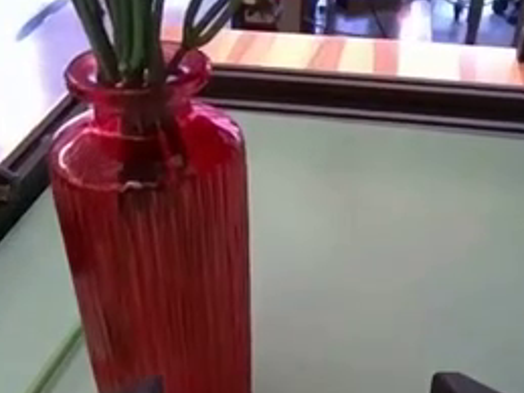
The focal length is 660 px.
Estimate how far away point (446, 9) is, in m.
2.756
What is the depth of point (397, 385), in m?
0.245
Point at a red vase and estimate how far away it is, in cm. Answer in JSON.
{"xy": [146, 154], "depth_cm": 15.4}
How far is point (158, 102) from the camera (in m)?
0.151
